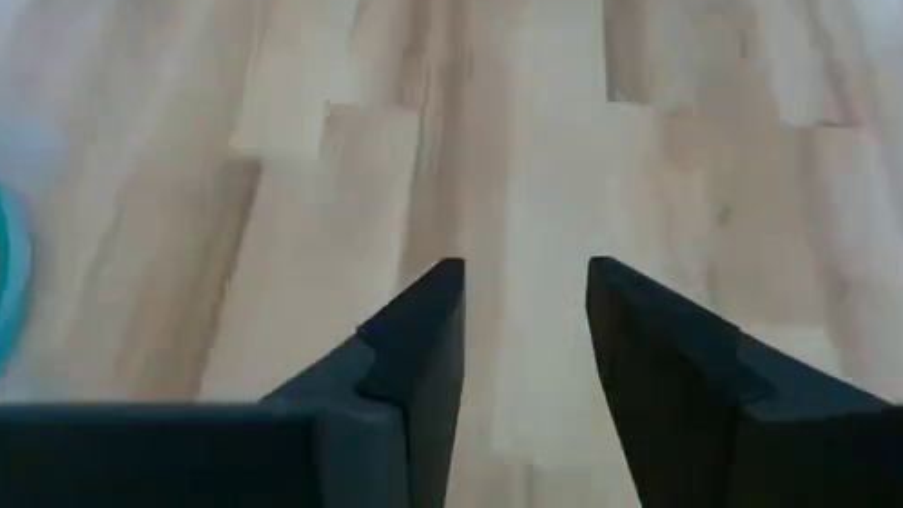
1. Would a 0.05 meters advance of the TCP along its approach vector fall short of the round teal-rimmed lid at pixel (9,242)?
(A) No (B) Yes
(B)
2. Relative to the hand, does the round teal-rimmed lid at pixel (9,242) fall on the left or right?
(A) right (B) left
(B)
